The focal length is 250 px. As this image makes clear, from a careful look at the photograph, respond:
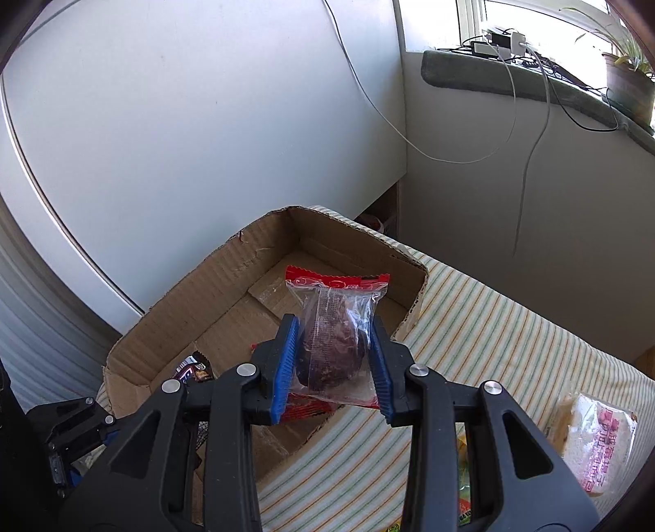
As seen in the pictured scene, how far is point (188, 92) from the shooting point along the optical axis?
0.19 metres

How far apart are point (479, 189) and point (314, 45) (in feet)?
1.41

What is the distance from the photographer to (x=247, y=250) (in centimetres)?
24.6

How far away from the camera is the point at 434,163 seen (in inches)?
20.25

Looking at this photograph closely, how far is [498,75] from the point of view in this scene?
27.9cm

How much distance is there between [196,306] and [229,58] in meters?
0.27

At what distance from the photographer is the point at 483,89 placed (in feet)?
1.05

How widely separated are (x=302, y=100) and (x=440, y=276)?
0.28 meters

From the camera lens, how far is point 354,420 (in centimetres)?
16.1

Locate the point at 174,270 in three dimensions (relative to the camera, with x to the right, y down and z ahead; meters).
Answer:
(-0.188, 0.015, 0.266)

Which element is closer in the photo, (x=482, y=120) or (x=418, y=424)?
(x=418, y=424)

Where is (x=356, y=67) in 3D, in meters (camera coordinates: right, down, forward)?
(0.045, -0.315, 0.327)

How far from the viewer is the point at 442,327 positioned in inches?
7.80

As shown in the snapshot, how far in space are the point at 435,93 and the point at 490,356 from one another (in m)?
0.48

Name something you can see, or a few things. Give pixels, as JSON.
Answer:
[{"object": "glossy clear-and-red plastic snack wrapper", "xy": [339, 311]}]

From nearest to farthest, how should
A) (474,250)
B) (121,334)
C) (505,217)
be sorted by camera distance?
(121,334) < (505,217) < (474,250)

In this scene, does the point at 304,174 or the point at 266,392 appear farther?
the point at 304,174

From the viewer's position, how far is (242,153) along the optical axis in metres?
0.27
